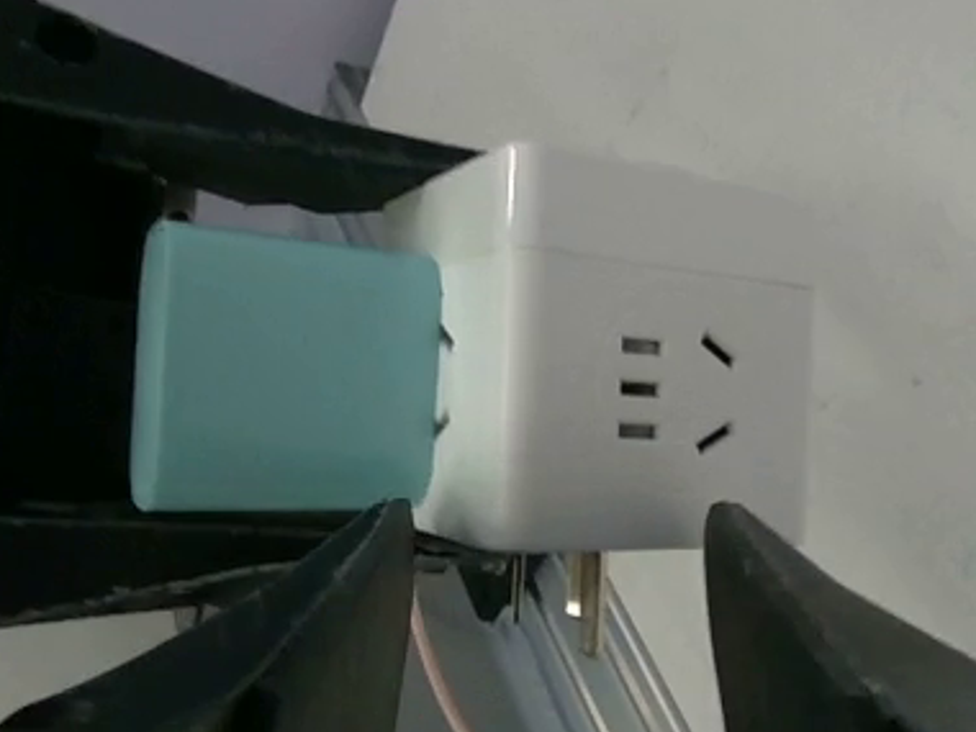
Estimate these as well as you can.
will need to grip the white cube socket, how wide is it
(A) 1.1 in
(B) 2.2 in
B

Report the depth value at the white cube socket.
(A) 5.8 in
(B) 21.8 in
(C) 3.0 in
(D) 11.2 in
A

